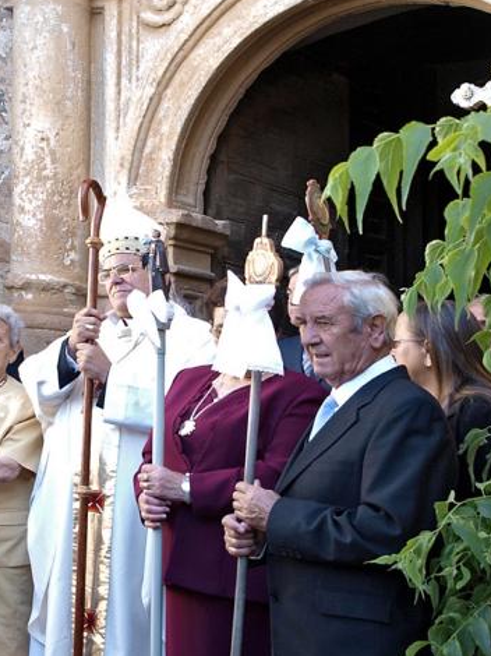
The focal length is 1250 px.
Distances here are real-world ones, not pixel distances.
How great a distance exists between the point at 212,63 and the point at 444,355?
3.27 meters

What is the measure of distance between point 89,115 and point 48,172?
0.41 m

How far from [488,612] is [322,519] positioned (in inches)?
17.3

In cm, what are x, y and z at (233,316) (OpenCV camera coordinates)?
(-3, -3, 331)

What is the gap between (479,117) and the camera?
6.84ft

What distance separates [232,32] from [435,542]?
12.8 ft

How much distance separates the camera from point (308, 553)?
281 centimetres

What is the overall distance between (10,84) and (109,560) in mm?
3416

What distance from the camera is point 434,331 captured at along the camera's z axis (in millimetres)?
3384

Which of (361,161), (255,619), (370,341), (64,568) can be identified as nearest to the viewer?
(361,161)

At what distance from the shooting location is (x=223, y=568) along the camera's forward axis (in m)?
3.82

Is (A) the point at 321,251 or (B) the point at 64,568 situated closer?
(A) the point at 321,251

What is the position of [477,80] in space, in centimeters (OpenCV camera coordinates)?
(176, -187, 963)

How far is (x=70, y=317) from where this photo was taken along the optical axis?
21.1 feet

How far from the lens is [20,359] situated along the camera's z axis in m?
5.81

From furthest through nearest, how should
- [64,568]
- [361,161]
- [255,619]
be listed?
[64,568], [255,619], [361,161]

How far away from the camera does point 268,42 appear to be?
631 cm

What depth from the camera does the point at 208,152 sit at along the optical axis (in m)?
6.50

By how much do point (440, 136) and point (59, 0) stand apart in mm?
4643

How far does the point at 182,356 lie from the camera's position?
4.58 metres

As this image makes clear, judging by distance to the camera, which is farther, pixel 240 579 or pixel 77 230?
pixel 77 230

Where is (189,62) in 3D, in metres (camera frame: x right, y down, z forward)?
(-0.29, -1.34, 6.35)

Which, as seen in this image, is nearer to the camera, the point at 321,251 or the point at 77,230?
the point at 321,251
